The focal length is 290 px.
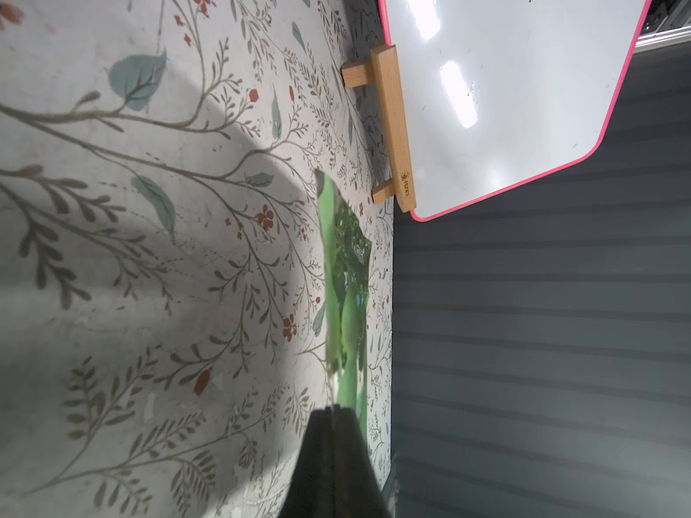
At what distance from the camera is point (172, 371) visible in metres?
0.12

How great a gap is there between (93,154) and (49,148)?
0.038 feet

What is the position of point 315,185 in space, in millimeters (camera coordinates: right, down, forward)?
(-26, -60, 250)

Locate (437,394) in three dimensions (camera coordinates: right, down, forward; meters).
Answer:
(0.176, 0.244, 0.573)

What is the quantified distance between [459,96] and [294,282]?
0.29 meters

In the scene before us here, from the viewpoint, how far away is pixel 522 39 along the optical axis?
319 mm

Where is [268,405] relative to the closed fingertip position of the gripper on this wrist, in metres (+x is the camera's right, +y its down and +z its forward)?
(-0.043, 0.036, 0.085)

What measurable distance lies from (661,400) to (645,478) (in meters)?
0.11

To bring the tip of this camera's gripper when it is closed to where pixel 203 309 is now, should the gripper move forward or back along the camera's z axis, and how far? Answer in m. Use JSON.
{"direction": "forward", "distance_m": 0.037}

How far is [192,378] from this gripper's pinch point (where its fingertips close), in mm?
71

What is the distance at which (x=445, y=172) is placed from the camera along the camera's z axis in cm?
41.1

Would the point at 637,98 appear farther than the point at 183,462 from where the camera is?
Yes

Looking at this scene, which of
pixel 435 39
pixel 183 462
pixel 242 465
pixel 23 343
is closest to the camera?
pixel 23 343

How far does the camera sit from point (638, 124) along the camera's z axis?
527 millimetres

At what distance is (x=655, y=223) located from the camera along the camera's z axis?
501mm

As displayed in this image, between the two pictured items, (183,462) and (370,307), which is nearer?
(183,462)

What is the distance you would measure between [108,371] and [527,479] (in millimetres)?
650

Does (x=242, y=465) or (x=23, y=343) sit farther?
(x=242, y=465)

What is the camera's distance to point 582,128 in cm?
40.9

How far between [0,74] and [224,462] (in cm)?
16.3

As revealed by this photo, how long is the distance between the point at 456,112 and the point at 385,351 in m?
0.34

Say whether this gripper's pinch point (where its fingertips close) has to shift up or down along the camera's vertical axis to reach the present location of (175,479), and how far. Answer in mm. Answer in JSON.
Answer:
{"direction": "down", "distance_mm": 37}

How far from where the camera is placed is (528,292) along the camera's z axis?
54.9 cm

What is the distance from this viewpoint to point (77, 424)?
0.277 feet

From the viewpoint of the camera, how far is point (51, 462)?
7.8 cm

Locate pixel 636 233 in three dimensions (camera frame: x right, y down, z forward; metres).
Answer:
(0.477, -0.039, 0.508)

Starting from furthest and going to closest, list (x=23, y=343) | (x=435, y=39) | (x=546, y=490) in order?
(x=546, y=490)
(x=435, y=39)
(x=23, y=343)
